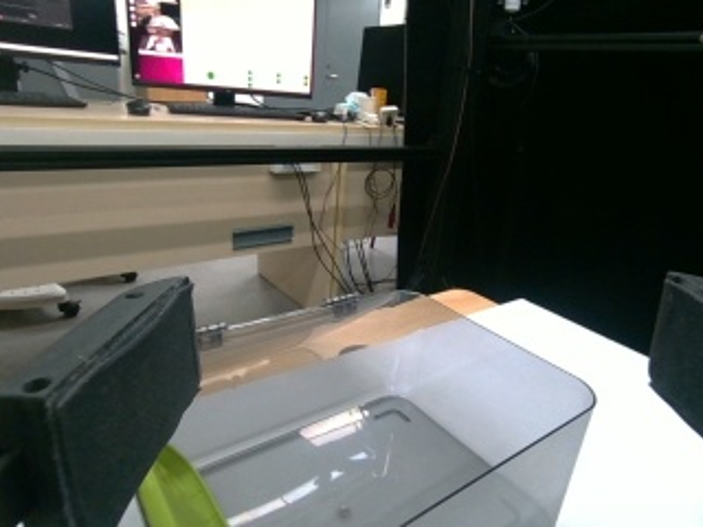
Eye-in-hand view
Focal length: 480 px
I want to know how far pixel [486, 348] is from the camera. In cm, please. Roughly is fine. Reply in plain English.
In this image, the depth of pixel [486, 348] is roughly 32cm.
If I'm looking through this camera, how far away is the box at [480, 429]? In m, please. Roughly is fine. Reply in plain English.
The box at [480, 429] lies at roughly 0.34m from the camera.
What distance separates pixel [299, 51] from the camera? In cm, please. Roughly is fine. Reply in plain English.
From where the picture was taken, pixel [299, 51] is about 173cm away.
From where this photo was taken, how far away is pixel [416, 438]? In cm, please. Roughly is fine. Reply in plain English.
Along the camera's viewing axis, pixel [416, 438] is 36cm out.
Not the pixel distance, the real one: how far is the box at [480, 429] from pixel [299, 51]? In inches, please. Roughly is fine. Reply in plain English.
Between the box at [480, 429] and pixel [299, 51], the distance is 66in.
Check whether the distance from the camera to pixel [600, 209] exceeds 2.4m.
No.
